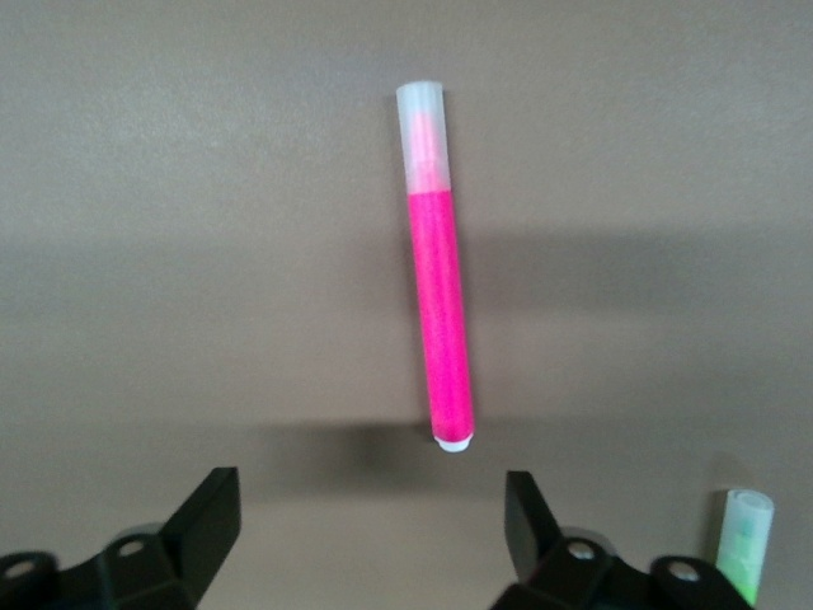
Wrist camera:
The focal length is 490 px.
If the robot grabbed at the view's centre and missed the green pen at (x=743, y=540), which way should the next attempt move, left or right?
right
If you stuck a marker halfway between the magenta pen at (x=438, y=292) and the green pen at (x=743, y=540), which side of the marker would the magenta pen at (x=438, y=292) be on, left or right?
left
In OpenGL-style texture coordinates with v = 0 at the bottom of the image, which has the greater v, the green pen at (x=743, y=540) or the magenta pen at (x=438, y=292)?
the magenta pen
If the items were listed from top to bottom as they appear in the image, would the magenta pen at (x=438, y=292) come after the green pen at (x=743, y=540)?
no
